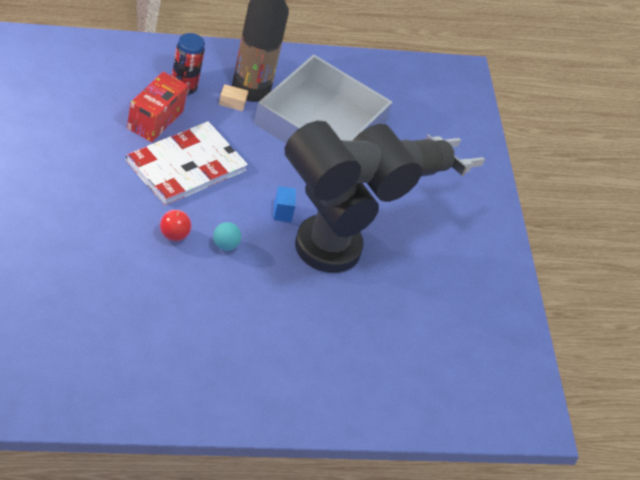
Checking: how far is the bin at (322, 102) from my camera right now?
=> Approximately 4.06 m
Estimate the true distance between the ball at (227, 236) and the surface at (508, 263).
=> Approximately 0.60 m
depth of the box at (157, 106)
=> Approximately 3.84 m
i need the depth for the book at (186, 163)
=> Approximately 3.83 m
Length of the straight line joining the book at (186, 163) and the bin at (322, 102)?
=> Approximately 0.39 m
Let me know the depth of the ball at (227, 236).
=> Approximately 3.68 m
